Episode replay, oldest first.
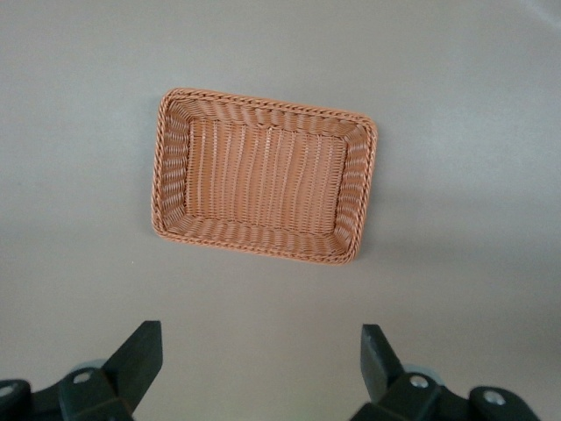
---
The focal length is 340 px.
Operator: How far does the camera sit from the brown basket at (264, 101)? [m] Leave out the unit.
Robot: 0.524
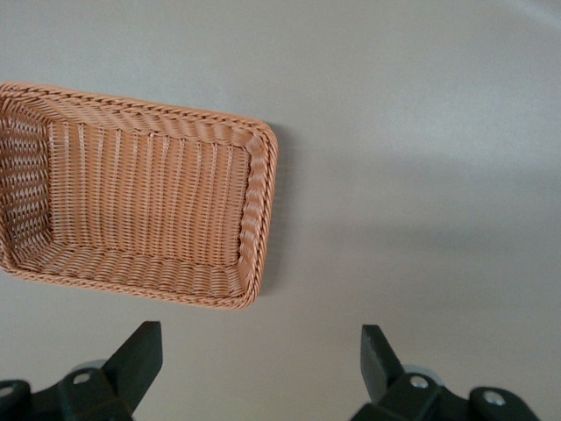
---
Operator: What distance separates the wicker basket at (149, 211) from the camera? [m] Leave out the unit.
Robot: 0.476
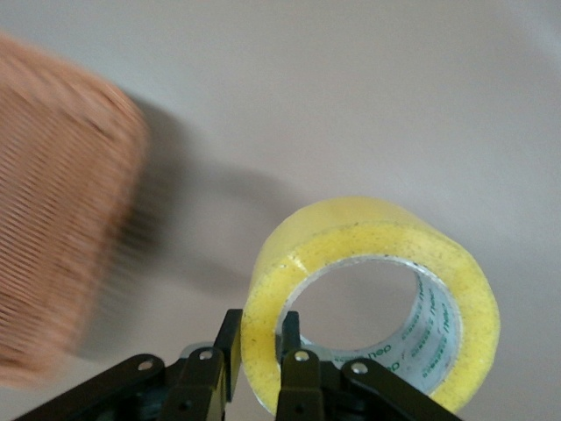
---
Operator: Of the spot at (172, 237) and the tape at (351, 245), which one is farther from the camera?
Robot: spot at (172, 237)
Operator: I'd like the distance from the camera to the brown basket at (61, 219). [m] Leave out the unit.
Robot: 0.299
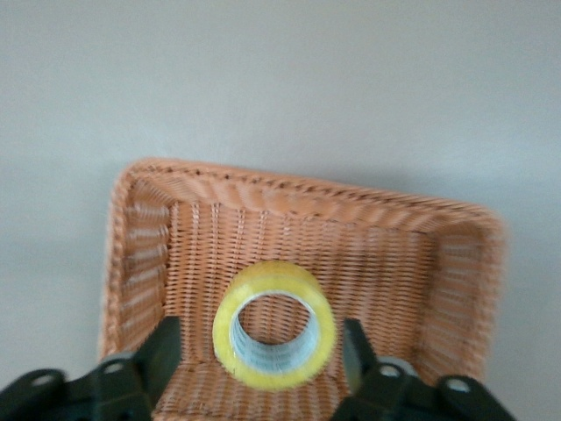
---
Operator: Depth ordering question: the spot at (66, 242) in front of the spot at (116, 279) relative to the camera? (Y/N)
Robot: N.
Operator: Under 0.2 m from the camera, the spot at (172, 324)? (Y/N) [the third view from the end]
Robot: N.
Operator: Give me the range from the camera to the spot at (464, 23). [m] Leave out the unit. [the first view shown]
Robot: 0.551
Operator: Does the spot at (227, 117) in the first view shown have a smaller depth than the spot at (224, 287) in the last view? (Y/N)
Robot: N.
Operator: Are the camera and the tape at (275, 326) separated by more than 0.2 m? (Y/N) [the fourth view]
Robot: Y.
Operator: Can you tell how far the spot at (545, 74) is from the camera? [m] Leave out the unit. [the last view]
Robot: 0.342
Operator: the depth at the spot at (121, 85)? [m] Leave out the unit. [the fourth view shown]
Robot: 0.332
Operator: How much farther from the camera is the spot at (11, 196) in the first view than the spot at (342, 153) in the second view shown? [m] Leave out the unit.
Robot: 0.151
